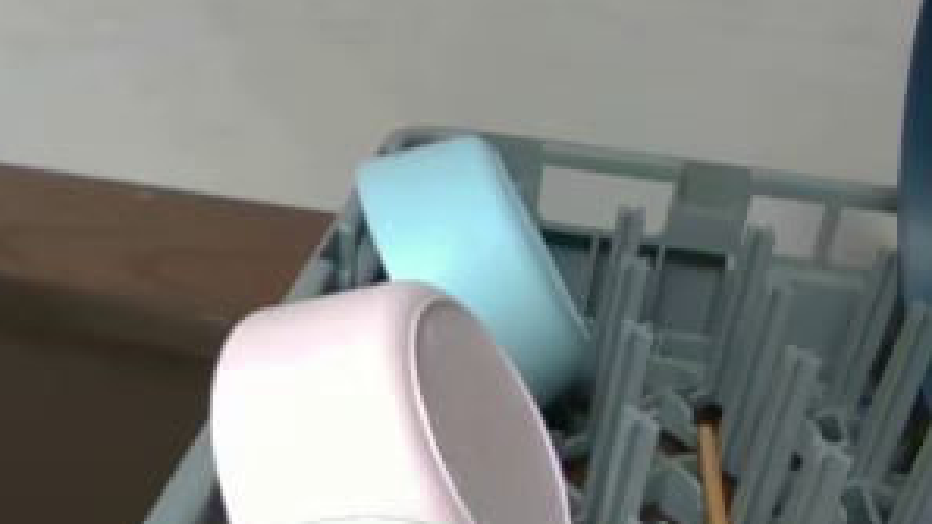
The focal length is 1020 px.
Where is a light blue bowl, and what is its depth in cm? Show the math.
Position in the image: (453, 230)
Opposite edges: (413, 153), (537, 400)
Span in pixels = √((537 − 413)² + (400 − 153)²) = 276 px
Actual span ≈ 9.6 cm
Depth = focal length × actual span ÷ span in pixels = 1020 × 9.6 ÷ 276 = 35.5 cm
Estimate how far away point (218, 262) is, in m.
0.559
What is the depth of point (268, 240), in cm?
58.9
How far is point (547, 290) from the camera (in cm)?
34.3
